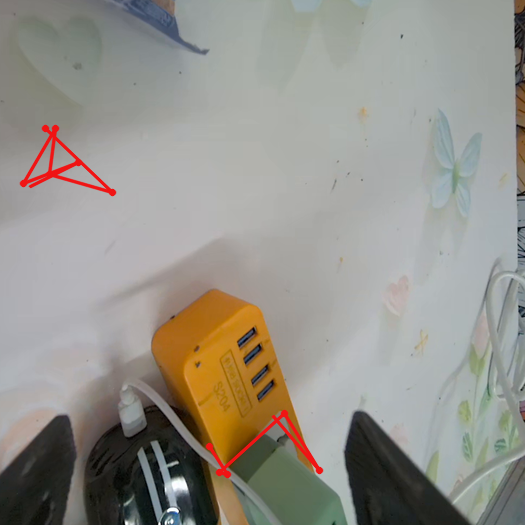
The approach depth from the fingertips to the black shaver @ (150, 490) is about 3.0cm.
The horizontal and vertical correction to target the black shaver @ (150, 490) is 2.7cm left and 7.6cm down.
